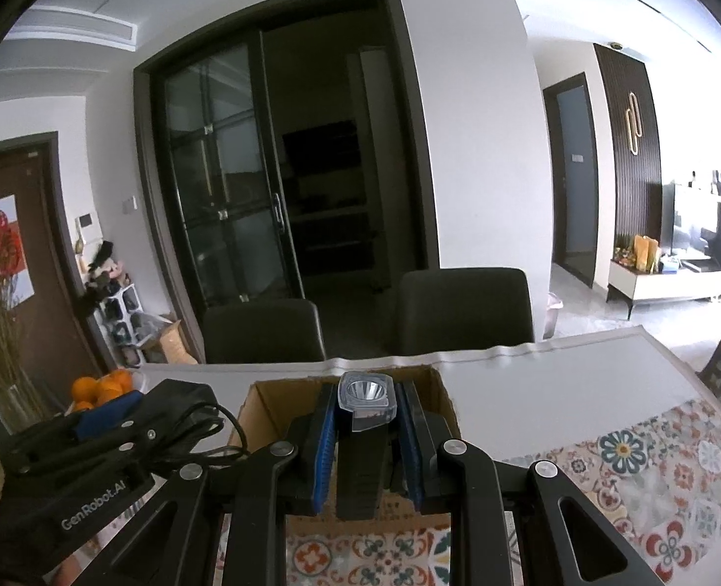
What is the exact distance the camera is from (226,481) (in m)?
0.07

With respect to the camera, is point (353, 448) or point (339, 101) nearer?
point (353, 448)

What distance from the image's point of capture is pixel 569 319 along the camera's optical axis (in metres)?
1.97

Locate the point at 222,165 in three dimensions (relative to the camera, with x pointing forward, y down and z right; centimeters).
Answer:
(143.3, -70.5, -75.2)

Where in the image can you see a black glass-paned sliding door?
(223, 210)

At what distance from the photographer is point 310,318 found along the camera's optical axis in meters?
0.71

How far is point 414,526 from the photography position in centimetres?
27.3

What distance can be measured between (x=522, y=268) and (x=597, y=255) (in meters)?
1.67

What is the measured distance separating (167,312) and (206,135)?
43.95 inches

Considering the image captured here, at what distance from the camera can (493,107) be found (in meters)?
1.10

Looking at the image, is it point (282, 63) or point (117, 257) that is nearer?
point (117, 257)

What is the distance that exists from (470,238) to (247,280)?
1.23 m

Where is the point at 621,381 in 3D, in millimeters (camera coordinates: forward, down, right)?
(409, 163, 510)

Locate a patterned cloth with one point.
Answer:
[657,476]

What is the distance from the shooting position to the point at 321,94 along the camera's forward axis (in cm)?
244.8

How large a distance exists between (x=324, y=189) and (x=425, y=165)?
1.88 metres

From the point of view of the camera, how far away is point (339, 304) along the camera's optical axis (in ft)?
8.94

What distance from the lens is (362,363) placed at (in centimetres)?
64.4

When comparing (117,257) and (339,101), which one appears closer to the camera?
(117,257)
